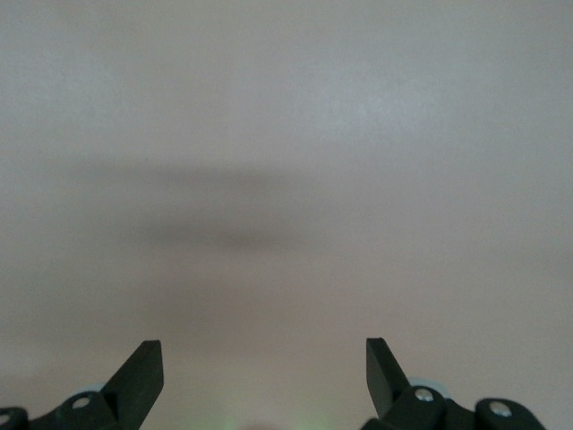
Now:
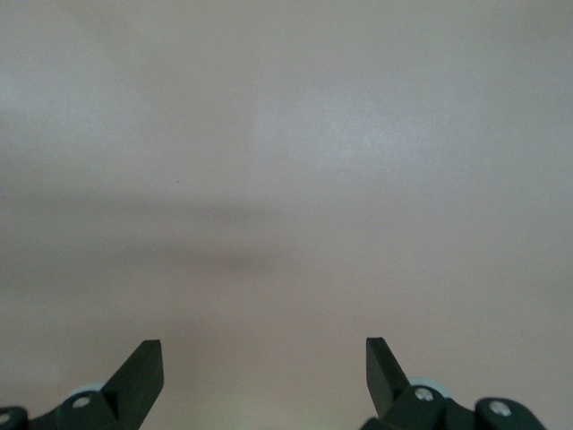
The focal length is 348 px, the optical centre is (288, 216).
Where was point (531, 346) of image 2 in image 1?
[545, 339]
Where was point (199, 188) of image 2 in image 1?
[171, 167]
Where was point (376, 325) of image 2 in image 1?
[372, 317]
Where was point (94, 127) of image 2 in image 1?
[49, 99]
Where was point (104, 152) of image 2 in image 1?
[63, 128]
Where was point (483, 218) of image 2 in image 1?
[496, 198]
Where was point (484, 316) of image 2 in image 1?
[493, 307]
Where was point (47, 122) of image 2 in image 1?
out of view
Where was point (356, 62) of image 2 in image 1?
[349, 13]
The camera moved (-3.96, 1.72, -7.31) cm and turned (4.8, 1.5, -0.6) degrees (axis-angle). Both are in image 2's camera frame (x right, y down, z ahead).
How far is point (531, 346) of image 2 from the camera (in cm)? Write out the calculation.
Same point in image 1: (545, 339)
Lens distortion: small
Corrected for the turn = (545, 339) rotated by (-4.8, -1.5, 0.6) degrees = (538, 373)
Disparity in y = 373 - 346 = 27 px
Pixels from centre = 373 - 216 = 157 px
Depth = (focal length * move down - pixels from centre * move ahead) / disparity = (348 * 1.72 - 157 * (-7.31)) / 27 = (598.56 - (-1147.67)) / 27 = 1746.23 / 27 = 64.7 cm
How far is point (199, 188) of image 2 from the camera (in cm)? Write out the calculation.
Same point in image 1: (171, 167)
Lens distortion: small
Corrected for the turn = (171, 167) rotated by (-4.8, -1.5, 0.6) degrees = (162, 195)
Disparity in x = 162 - 199 = -37 px
Pixels from centre = 162 - 288 = -126 px
Depth = (focal length * move right - pixels from centre * move ahead) / disparity = (348 * (-3.96) - (-126) * (-7.31)) / (-37) = (-1378.08 - 921.06) / (-37) = -2299.14 / (-37) = 62.1 cm
